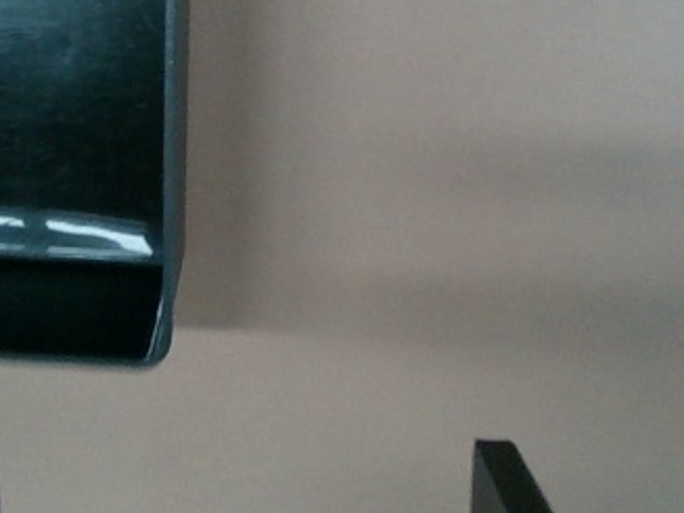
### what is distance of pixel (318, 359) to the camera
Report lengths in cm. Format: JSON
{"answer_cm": 45.6}

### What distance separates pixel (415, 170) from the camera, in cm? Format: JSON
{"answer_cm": 42.5}

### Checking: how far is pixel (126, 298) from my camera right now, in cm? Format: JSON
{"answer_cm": 40.9}

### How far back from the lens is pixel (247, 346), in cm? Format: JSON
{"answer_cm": 45.3}

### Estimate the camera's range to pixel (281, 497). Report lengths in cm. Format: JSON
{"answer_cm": 48.3}

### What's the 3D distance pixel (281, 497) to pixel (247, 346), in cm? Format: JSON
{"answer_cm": 9.5}

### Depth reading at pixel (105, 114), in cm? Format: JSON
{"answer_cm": 40.8}

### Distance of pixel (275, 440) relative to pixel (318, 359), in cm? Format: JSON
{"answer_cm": 5.6}

